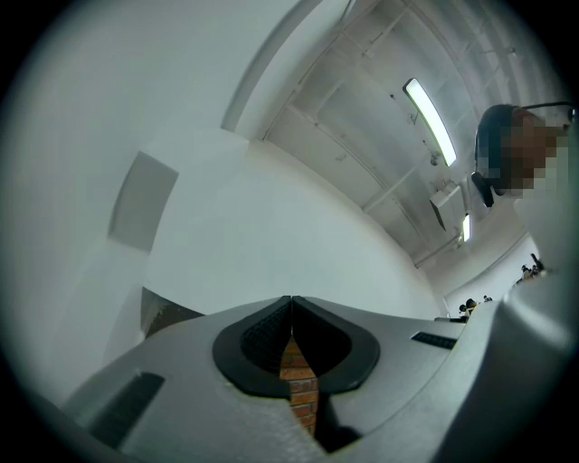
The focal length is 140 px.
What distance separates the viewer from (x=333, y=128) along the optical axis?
56.84 inches

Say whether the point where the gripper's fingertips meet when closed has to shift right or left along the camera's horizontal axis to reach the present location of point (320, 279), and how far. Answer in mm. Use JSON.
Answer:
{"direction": "right", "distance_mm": 159}

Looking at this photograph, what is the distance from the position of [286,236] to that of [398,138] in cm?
209.5

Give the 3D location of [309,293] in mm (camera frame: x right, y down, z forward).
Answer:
(99, 283, 564)

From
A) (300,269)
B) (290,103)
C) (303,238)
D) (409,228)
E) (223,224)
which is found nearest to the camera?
(223,224)

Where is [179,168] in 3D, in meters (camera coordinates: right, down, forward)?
(-0.300, -0.169, 0.305)

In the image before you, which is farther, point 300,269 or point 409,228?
point 409,228

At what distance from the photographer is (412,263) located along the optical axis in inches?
94.48

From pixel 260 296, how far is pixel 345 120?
1.996m

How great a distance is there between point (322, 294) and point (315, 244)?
0.941 feet

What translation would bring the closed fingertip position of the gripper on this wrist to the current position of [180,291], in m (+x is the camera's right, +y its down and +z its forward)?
(-0.312, 0.125, 0.201)

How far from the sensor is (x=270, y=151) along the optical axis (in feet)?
4.074

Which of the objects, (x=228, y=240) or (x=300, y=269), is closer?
(x=228, y=240)

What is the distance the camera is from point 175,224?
1.258 feet

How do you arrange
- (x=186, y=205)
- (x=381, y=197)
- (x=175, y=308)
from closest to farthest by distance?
(x=175, y=308) → (x=186, y=205) → (x=381, y=197)

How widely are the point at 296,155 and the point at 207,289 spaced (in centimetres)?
162.9

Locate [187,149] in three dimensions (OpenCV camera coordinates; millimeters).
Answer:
(-329, -264, 355)

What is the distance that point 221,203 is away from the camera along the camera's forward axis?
1.859ft

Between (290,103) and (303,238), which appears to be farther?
(290,103)

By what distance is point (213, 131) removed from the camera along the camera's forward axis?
50.7cm

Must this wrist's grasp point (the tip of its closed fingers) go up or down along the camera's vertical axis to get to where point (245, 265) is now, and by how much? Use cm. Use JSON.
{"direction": "down", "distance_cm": 7.9}

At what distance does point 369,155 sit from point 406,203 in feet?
4.011

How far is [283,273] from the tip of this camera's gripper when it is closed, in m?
0.462

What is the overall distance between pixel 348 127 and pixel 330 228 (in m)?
1.406

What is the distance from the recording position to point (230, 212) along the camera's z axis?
57.3cm

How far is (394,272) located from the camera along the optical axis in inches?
54.03

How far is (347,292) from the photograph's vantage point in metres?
0.703
